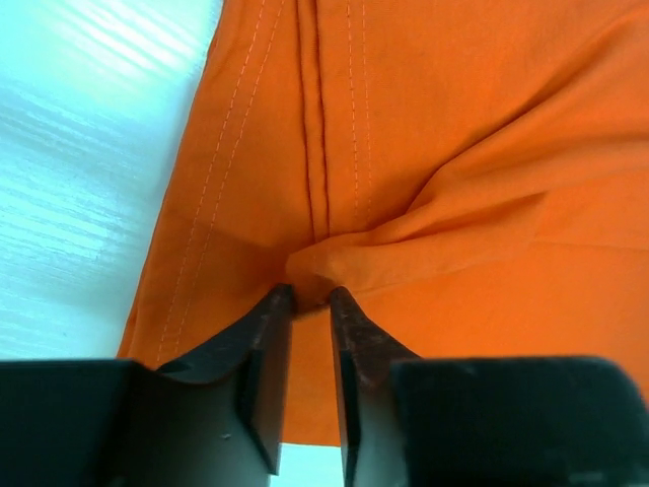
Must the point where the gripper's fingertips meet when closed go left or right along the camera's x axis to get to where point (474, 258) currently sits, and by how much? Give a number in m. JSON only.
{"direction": "right", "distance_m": 0.071}

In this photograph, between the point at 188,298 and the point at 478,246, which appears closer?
the point at 188,298

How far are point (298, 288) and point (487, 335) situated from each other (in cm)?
11.1

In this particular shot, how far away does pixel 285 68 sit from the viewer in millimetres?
135

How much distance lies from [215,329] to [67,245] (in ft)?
0.195

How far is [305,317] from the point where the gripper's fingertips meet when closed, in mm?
18

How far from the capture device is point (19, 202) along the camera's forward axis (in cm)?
12.3

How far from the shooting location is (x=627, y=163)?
0.639 ft

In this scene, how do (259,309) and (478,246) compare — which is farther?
(478,246)

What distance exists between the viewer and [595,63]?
0.571ft

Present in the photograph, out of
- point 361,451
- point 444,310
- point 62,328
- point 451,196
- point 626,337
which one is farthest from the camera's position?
point 626,337

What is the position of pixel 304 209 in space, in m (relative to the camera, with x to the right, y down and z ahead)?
(-0.009, -0.015, 0.153)

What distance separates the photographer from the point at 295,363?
0.565 ft

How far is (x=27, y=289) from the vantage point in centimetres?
13.2

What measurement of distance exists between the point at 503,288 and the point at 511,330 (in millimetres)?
28

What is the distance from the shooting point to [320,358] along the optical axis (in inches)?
6.92

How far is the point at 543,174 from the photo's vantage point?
0.174 meters

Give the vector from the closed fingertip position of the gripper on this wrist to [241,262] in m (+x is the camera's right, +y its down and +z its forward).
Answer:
(-0.027, -0.011, 0.002)

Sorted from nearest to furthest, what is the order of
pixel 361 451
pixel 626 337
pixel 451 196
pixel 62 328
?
pixel 361 451 < pixel 62 328 < pixel 451 196 < pixel 626 337

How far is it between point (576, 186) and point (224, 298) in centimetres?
17.4

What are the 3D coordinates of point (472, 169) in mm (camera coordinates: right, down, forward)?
(62, -34, 168)

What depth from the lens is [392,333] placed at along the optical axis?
185 millimetres

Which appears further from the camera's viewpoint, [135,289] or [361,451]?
[135,289]

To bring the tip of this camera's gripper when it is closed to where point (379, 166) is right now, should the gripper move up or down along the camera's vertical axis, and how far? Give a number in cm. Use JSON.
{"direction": "up", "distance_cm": 4.8}

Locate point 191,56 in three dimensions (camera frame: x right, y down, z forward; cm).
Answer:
(-4.4, -6.2, 12.7)

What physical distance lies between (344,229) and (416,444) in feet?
0.418

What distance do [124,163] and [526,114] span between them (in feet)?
0.527
